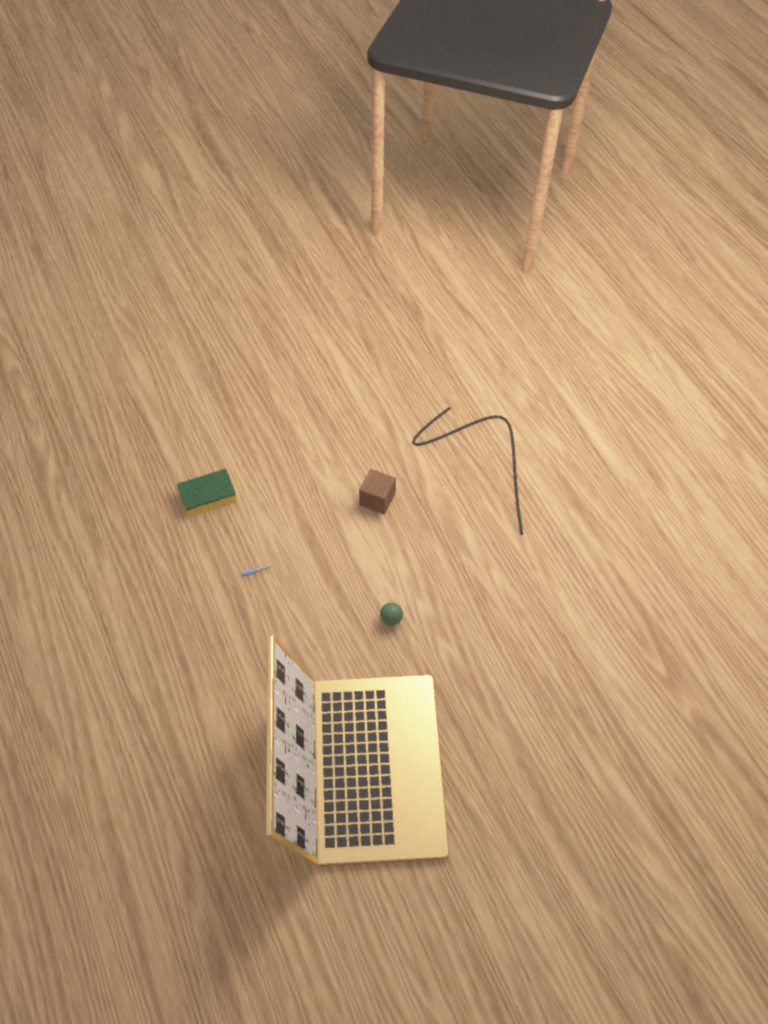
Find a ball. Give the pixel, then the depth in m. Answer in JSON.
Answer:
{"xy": [391, 614], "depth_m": 1.717}

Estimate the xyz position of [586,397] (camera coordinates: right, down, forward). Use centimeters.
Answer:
(43.6, -24.6, 205.9)

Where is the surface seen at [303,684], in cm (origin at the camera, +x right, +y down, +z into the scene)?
(-13.6, 29.0, 161.1)

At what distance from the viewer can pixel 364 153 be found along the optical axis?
2513mm

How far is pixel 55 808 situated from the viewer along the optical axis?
1557mm

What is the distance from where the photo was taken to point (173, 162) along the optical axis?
2.480 m

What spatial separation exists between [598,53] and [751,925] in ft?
7.776

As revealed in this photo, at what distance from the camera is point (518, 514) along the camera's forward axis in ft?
6.173

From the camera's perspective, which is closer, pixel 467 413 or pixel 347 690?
pixel 347 690

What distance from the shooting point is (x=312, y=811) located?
1524 mm

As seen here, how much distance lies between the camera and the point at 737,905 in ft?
4.889

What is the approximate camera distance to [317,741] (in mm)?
1614

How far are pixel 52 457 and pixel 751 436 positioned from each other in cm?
144.8

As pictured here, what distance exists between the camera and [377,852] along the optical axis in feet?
4.970

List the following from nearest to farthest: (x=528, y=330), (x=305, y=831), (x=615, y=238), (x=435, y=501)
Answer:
1. (x=305, y=831)
2. (x=435, y=501)
3. (x=528, y=330)
4. (x=615, y=238)

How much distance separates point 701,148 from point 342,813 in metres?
1.986

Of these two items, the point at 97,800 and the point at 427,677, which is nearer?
the point at 97,800

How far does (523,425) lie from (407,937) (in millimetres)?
1032
